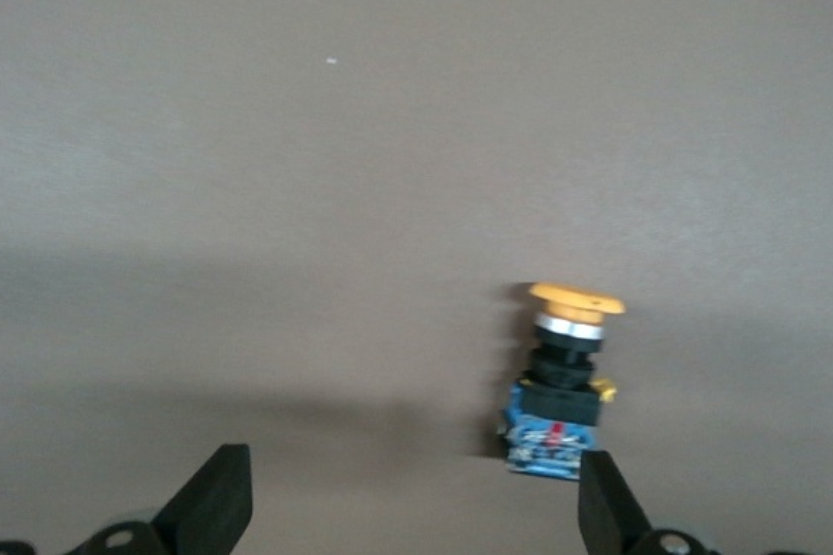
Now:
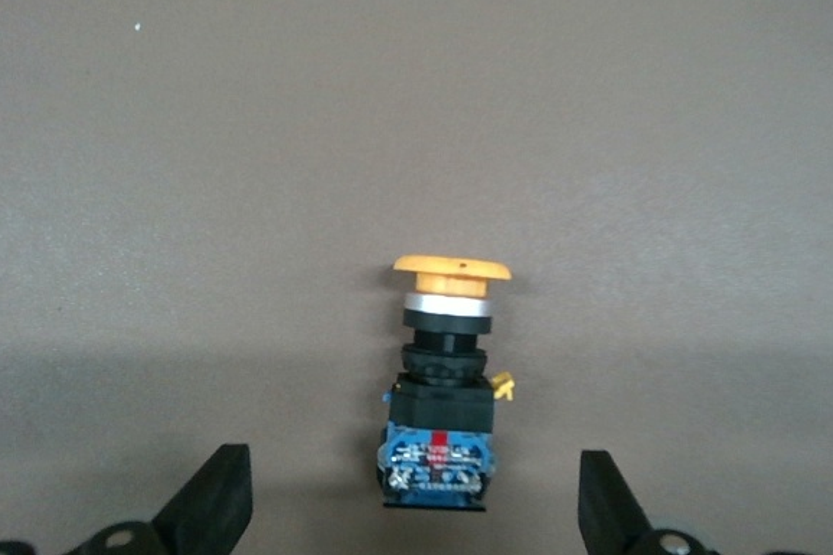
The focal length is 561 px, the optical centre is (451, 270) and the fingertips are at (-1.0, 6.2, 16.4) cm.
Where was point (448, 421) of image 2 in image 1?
[565, 415]
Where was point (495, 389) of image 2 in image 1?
[600, 394]
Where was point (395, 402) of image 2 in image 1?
[526, 397]
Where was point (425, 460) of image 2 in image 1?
[545, 442]
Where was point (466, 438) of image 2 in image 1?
[577, 429]
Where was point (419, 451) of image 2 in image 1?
[541, 435]
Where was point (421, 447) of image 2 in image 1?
[543, 432]
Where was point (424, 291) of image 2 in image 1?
[553, 315]
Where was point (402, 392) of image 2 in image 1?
[532, 390]
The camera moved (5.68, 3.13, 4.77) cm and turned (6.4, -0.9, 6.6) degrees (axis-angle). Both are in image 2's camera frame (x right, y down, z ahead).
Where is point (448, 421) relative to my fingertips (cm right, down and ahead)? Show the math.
In image 1: (565, 415)
Lens distortion: small
Without the rotation = (565, 415) rotated by (-6.4, 0.9, -6.6) degrees = (599, 469)
Parallax in x = 599 - 448 = 151 px
Pixels from centre = 599 - 451 = 148 px
Depth = (focal length × move right - pixels from centre × move ahead) / parallax = (561 × 5.68 - 148 × 4.77) / 151 = (3186.48 - 705.96) / 151 = 2480.52 / 151 = 16.4 cm
Right of the camera = (x - centre x) × depth / focal length = (448 - 451) × 16.4 / 561 = -0.1 cm
Down from the camera = (y - centre y) × depth / focal length = (421 - 270) × 16.4 / 561 = 4.4 cm
Offset = (right, down, depth) - fingertips = (-0.1, 4.4, 16.4) - (-1.0, 6.2, 16.4) = (0.9, -1.8, 0.0) cm
Is that point where the fingertips would close? maybe
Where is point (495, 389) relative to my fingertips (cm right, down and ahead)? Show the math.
In image 1: (600, 394)
Lens distortion: small
Without the rotation = (600, 394) rotated by (-6.4, 0.9, -6.6) degrees = (632, 443)
Parallax in x = 632 - 495 = 137 px
Pixels from centre = 632 - 451 = 181 px
Depth = (focal length × move right - pixels from centre × move ahead) / parallax = (561 × 5.68 - 181 × 4.77) / 137 = (3186.48 - 863.37) / 137 = 2323.11 / 137 = 17.0 cm
Right of the camera = (x - centre x) × depth / focal length = (495 - 451) × 17.0 / 561 = 1.3 cm
Down from the camera = (y - centre y) × depth / focal length = (389 - 270) × 17.0 / 561 = 3.6 cm
Offset = (right, down, depth) - fingertips = (1.3, 3.6, 17.0) - (-1.0, 6.2, 16.4) = (2.3, -2.6, 0.6) cm
Is that point where the fingertips would close? no
